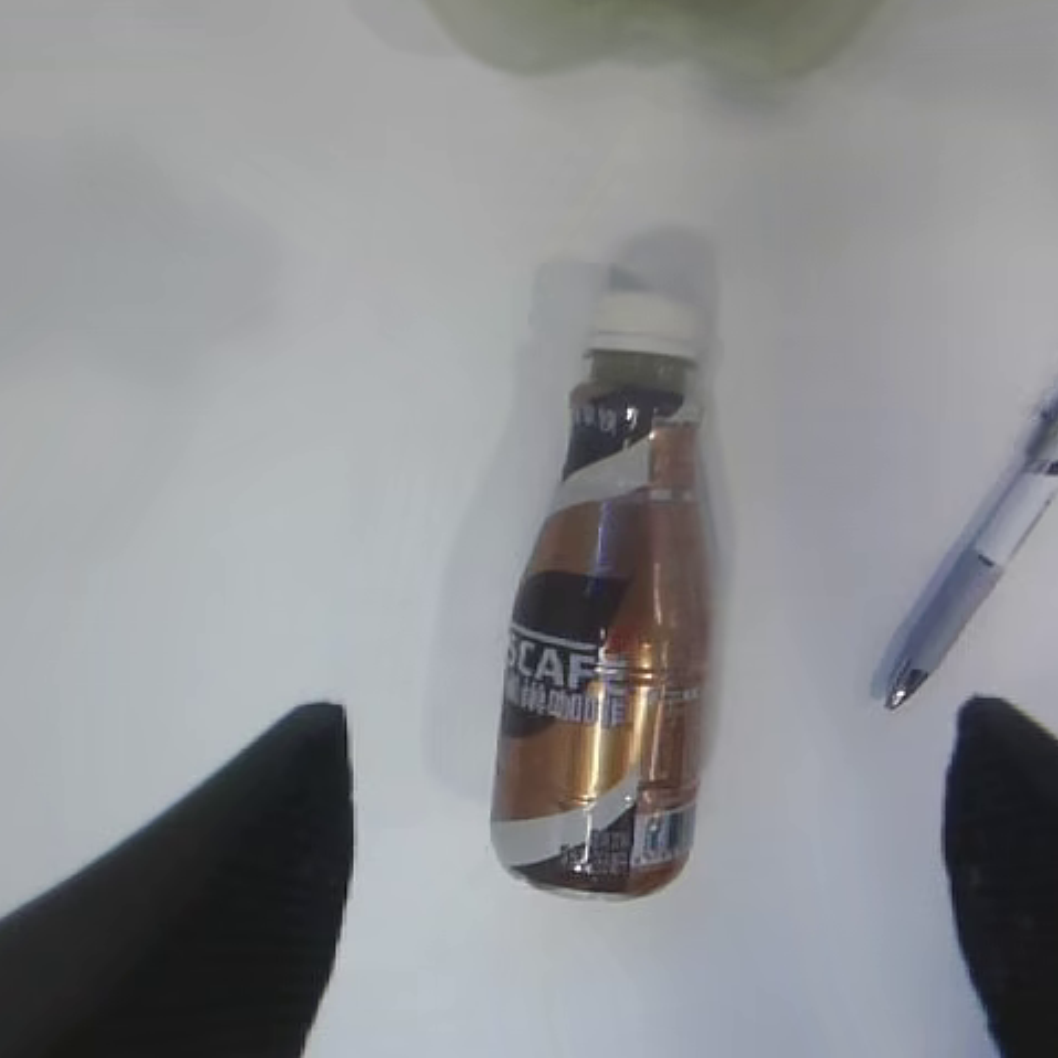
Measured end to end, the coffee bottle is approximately 6.4 in.
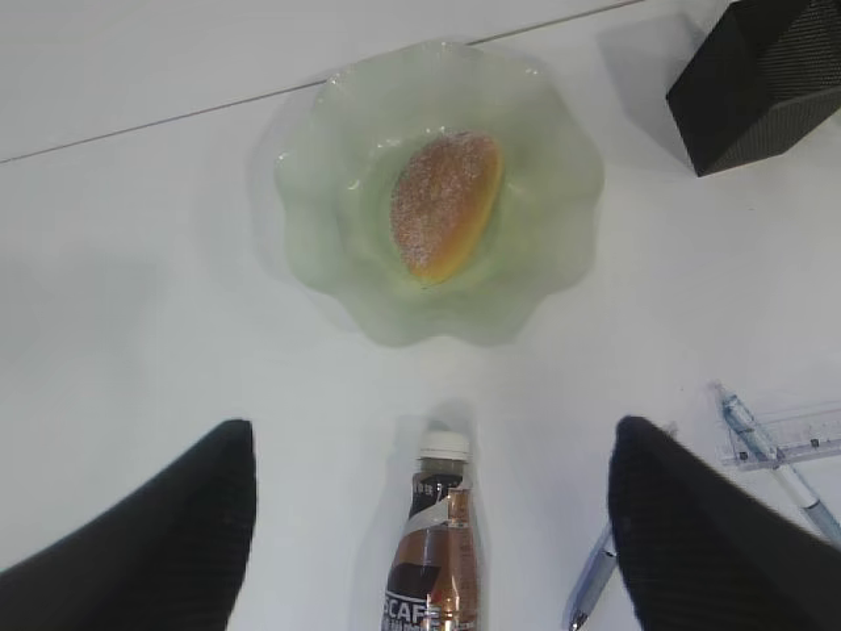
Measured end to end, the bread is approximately 4.1 in.
